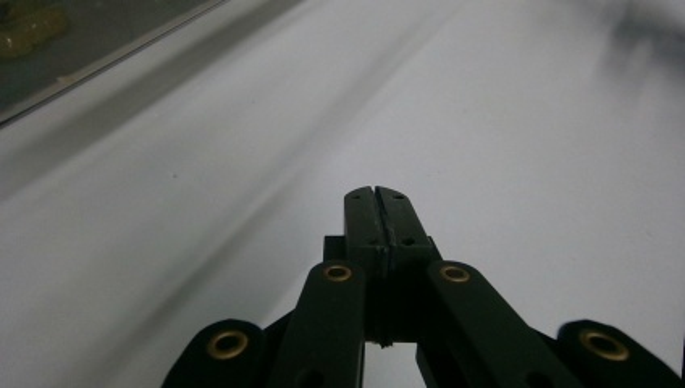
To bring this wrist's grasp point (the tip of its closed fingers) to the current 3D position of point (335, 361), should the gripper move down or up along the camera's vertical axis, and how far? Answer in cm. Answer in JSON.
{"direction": "down", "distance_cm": 1.7}

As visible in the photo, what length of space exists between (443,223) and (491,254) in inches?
1.20

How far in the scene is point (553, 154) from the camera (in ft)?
0.746

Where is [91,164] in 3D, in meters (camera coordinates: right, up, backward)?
(-0.099, 0.012, -0.137)

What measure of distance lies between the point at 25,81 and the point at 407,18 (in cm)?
20.8

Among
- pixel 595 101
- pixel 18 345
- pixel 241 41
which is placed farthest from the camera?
pixel 595 101

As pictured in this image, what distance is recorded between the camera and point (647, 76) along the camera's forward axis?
0.307m

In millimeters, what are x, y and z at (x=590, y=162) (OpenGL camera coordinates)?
(168, 22, -237)

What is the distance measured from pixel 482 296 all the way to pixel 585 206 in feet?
0.653

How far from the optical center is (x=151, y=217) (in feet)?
0.447

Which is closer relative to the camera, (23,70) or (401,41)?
(23,70)

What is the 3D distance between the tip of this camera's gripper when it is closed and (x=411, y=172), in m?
0.079

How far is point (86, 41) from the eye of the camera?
5.69 inches

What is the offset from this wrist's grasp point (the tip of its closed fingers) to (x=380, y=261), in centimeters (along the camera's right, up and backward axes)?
(-0.1, -0.8, 3.4)

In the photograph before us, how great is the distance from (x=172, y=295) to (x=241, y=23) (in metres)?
0.142

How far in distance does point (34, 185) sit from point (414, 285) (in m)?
0.140

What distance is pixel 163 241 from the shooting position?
0.134 m

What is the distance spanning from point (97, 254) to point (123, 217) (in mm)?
16

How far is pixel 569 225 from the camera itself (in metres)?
0.206

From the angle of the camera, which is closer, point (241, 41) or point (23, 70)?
point (23, 70)

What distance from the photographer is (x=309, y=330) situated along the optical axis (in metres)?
0.056

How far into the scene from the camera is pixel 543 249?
0.193m

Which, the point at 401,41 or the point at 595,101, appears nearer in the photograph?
the point at 401,41

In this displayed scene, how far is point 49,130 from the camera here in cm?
13.7

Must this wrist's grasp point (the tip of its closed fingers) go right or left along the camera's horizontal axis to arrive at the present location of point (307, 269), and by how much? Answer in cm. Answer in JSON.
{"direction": "left", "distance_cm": 2.4}

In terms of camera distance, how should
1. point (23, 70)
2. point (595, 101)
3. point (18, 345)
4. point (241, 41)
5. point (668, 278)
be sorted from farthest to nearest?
point (595, 101), point (668, 278), point (241, 41), point (23, 70), point (18, 345)

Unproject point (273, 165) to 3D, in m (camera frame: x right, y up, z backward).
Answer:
(-0.032, 0.013, -0.162)
